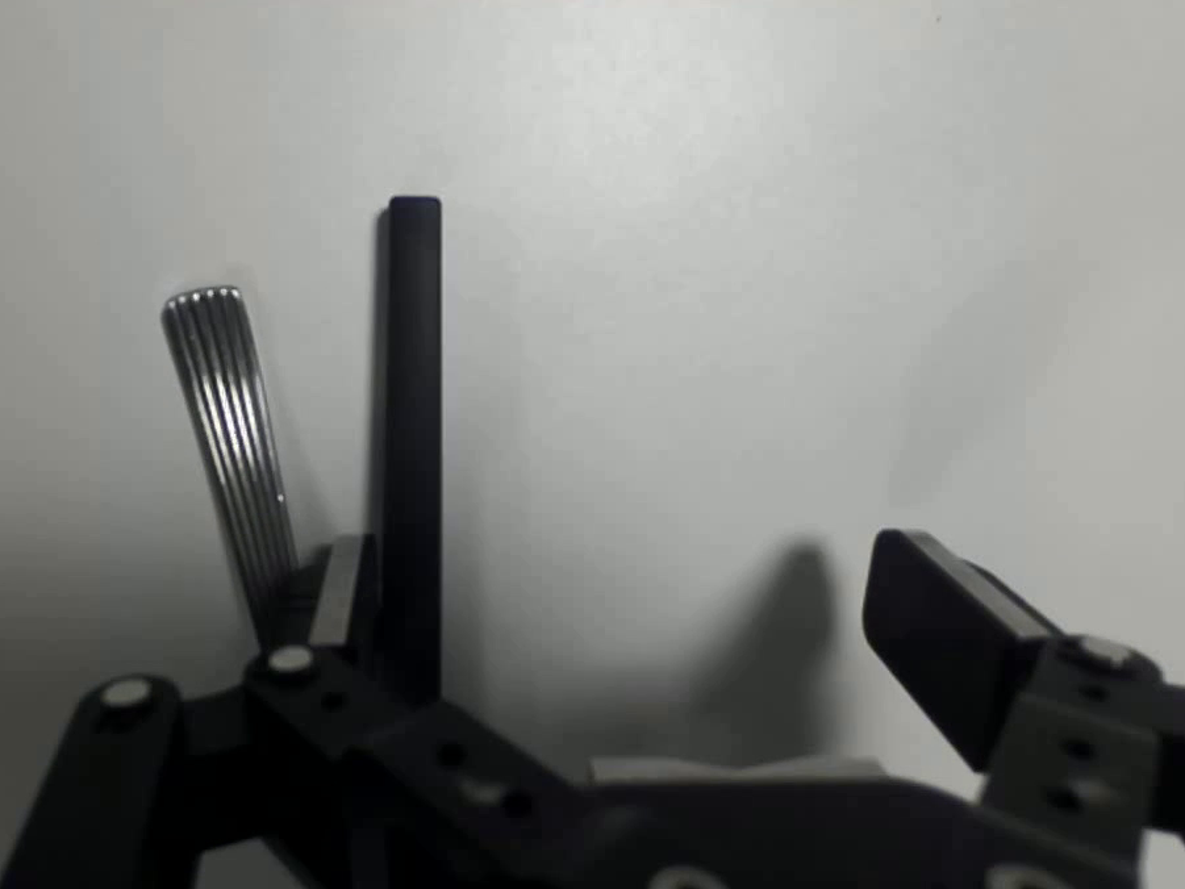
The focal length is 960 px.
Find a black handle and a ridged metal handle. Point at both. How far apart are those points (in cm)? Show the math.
Black handle: pixel (414, 421), depth ≈ 16.6 cm
Ridged metal handle: pixel (224, 395), depth ≈ 16.8 cm
Gap across the image ≈ 3.4 cm
Depth gap = 16.8 - 16.6 = 0.2 cm
Total distance = √(gap across the image² + depth gap²) = √(3.4² + 0.2²) = 3.4 cm
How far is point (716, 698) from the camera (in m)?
0.187
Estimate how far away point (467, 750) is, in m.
0.092
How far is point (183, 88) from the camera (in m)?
0.161
